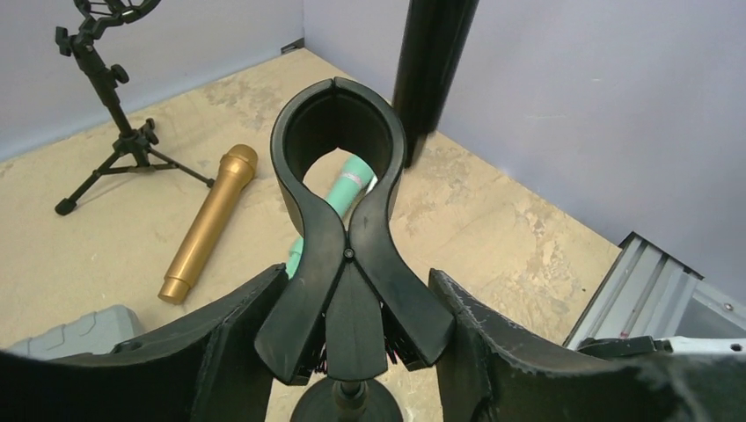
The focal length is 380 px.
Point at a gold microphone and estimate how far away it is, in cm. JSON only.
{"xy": [237, 171], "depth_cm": 50.7}
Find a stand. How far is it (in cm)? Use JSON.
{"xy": [135, 140], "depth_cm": 48.5}
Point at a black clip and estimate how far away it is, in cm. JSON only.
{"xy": [355, 305], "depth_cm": 9.9}
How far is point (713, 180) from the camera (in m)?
0.442
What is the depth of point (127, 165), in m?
0.520
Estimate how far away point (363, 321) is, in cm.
9.6
